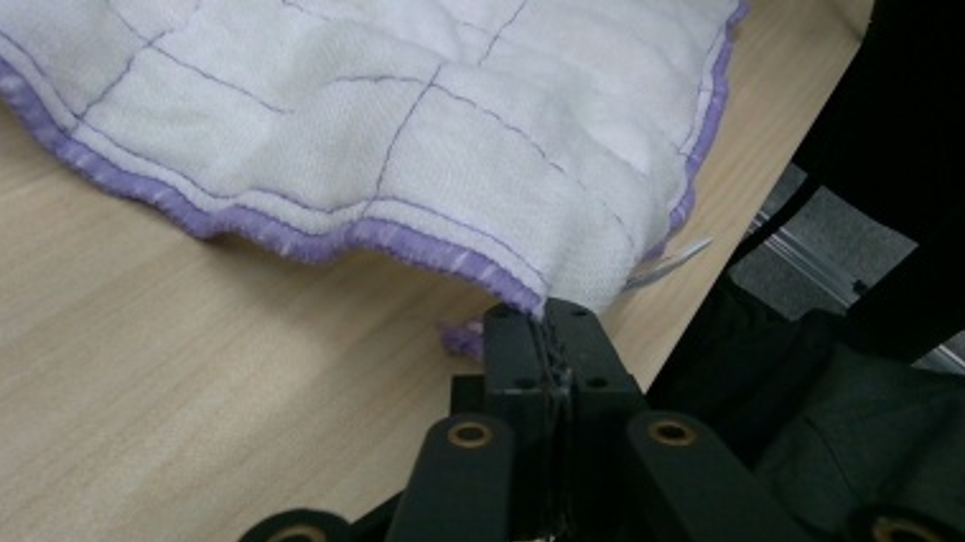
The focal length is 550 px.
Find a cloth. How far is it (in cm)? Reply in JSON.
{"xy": [469, 136], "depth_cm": 10.8}
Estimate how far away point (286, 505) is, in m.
0.109
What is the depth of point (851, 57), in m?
0.316
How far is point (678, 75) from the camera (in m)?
0.204
